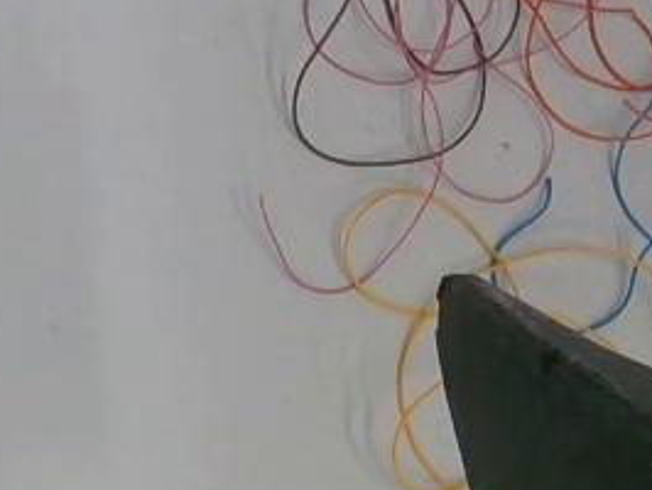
Between pixel (278, 167) and pixel (6, 452), which is further from where the shot was taken?
Answer:
My answer is pixel (278, 167).
Between pixel (113, 280) and pixel (471, 263), which is further from where the shot was taken?
Answer:
My answer is pixel (471, 263).
How far from the camera would you say pixel (212, 329) is?
Answer:
The camera is 39.8 cm from pixel (212, 329).
Tell me the distance between the camera and pixel (202, 417).
Answer:
39.2 cm or so.
